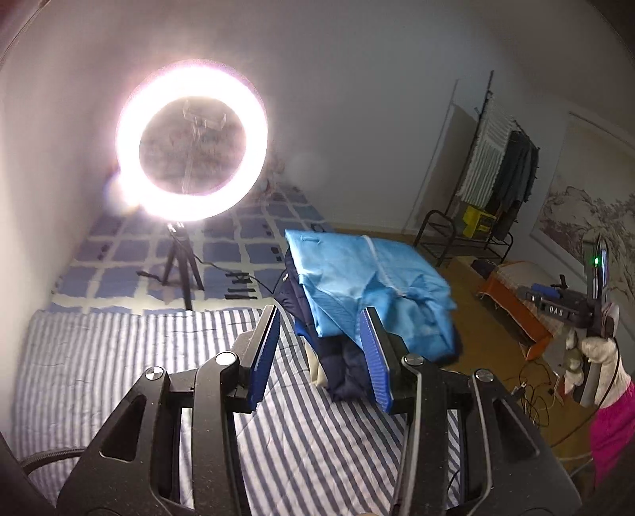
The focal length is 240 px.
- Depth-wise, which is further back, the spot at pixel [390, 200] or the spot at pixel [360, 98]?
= spot at pixel [390, 200]
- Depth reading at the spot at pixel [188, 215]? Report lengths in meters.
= 0.38
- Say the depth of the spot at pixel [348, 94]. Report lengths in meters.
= 1.36
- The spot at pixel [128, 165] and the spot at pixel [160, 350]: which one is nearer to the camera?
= spot at pixel [128, 165]
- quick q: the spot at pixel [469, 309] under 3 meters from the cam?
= yes
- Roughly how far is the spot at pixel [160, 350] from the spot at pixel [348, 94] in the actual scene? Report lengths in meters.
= 1.65
